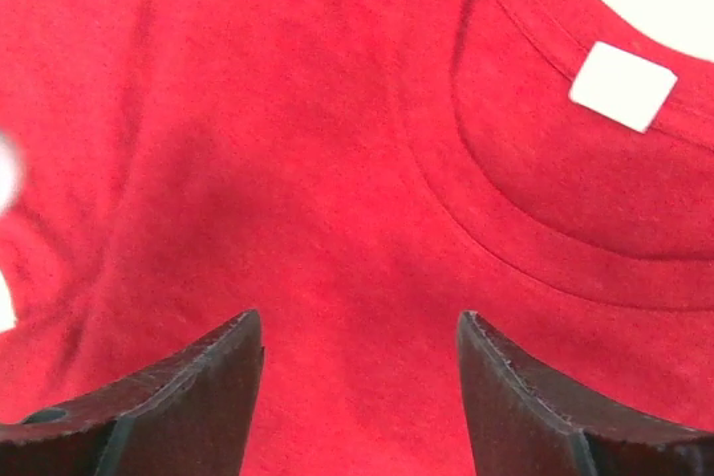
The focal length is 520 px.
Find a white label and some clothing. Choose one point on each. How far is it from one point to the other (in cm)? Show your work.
White label: pixel (619, 84), depth ≈ 17.3 cm
Clothing: pixel (335, 141), depth ≈ 19.3 cm
Gap in the image plane ≈ 9.7 cm
Depth gap = 19.3 - 17.3 = 2.0 cm
Straight-line distance = sqrt(gap in the image plane^2 + depth gap^2) = sqrt(9.7^2 + 2.0^2) = 9.9 cm
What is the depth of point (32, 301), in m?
0.245
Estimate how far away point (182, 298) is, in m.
0.222
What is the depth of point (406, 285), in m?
0.207
